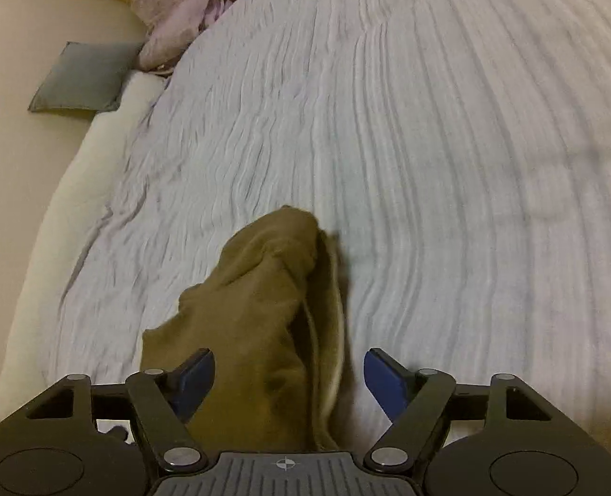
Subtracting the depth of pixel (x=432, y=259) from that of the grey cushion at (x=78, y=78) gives 879 millimetres.
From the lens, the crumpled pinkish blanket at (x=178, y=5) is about 1250 millimetres away.
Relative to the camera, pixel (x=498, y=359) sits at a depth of 162 millimetres.
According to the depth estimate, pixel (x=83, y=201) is 1013 millimetres from the camera.
